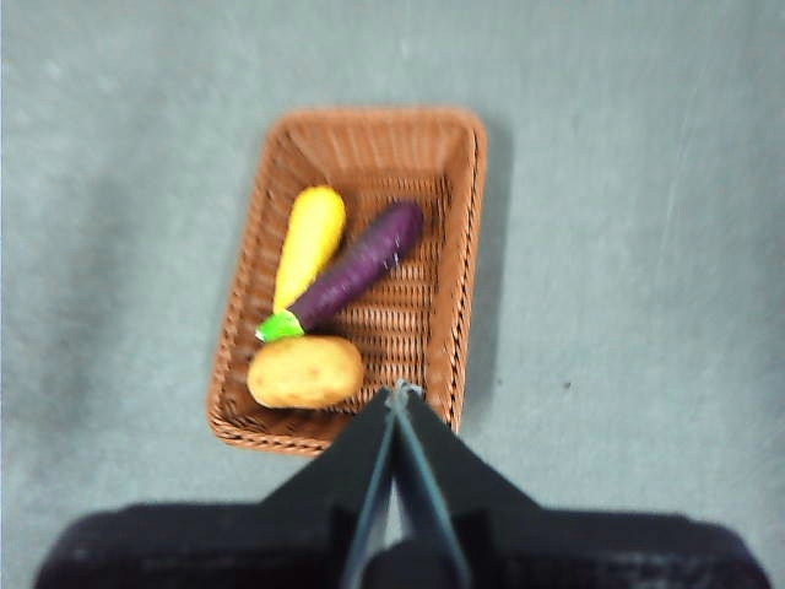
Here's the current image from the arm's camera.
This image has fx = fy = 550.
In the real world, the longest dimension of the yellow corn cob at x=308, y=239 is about 4 in.
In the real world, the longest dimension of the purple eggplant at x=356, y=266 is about 6 in.
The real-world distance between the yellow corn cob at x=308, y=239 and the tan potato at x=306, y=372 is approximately 4 in.
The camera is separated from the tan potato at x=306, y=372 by 16 in.
